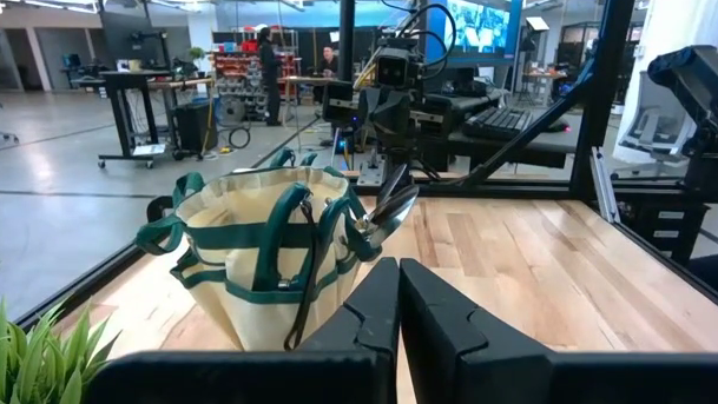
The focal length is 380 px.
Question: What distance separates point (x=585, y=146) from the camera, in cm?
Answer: 68.3

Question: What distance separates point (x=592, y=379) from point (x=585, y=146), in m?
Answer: 0.765

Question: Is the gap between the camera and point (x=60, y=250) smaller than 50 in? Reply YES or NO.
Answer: NO.

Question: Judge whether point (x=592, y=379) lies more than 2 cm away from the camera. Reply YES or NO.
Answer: YES.

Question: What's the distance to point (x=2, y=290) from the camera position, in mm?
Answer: 1694

